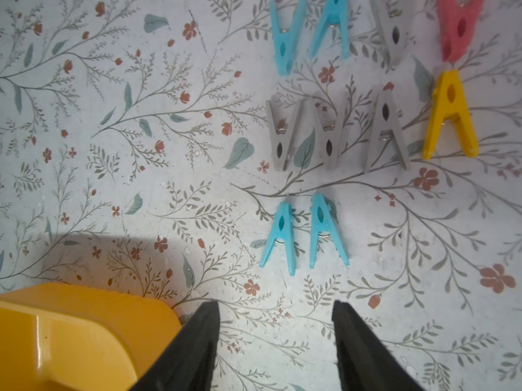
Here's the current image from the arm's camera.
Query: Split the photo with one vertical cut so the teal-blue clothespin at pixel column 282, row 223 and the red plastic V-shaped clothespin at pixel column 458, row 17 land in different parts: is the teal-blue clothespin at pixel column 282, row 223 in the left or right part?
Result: Left.
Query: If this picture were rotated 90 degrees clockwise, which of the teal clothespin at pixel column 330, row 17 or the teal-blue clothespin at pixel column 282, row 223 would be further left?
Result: The teal-blue clothespin.
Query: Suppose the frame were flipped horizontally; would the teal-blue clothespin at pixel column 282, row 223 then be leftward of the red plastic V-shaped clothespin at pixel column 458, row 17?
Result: No.
